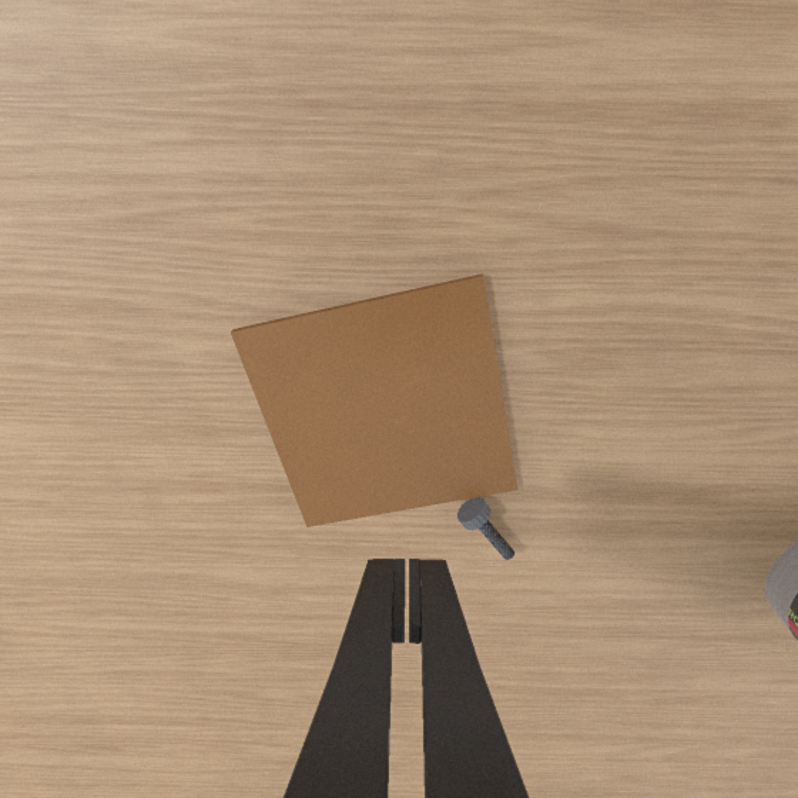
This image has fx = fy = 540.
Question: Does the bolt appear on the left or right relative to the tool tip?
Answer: right

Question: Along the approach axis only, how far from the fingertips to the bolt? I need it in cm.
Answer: 6.4

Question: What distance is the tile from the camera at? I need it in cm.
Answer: 18.2

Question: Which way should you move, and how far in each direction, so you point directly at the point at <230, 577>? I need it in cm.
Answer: 7.3 to the left and 8.1 down

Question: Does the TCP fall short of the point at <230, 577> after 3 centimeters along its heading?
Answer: Yes

